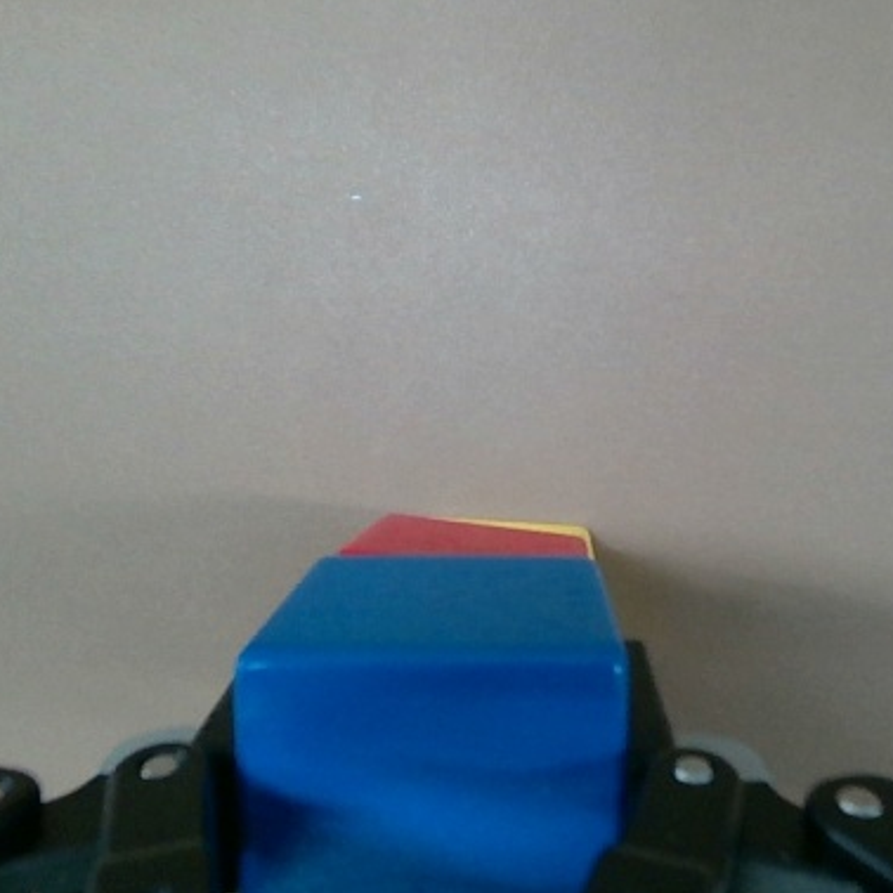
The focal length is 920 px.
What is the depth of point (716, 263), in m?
0.264
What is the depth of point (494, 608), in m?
0.143
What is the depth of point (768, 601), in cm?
26.1
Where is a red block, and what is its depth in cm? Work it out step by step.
Position in the image: (400, 535)
Edges: (360, 536), (577, 538)
Size in pixels = √((577 - 360)² + (538 - 536)²) = 217 px
Physical size ≈ 5.8 cm
Depth = focal length × physical size / size in pixels = 920 × 5.8 / 217 = 24.6 cm
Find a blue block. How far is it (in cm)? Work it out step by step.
Position in the image: (431, 705)
Edges: (237, 738), (624, 738)
Size in pixels = 624 - 237 = 387 px
Physical size ≈ 5.2 cm
Depth = focal length × physical size / size in pixels = 920 × 5.2 / 387 = 12.4 cm
